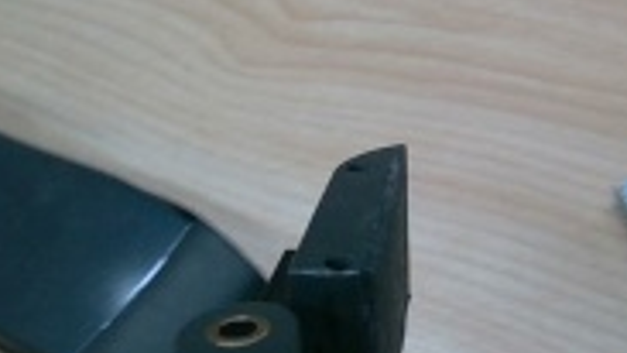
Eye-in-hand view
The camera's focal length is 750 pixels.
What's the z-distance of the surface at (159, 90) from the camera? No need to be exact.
around 26 centimetres
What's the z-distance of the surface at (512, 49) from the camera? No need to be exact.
around 23 centimetres
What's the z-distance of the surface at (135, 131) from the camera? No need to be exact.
around 25 centimetres
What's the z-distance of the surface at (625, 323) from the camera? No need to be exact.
around 16 centimetres
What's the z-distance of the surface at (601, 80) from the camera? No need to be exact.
around 21 centimetres
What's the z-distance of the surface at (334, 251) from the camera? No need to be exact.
around 8 centimetres
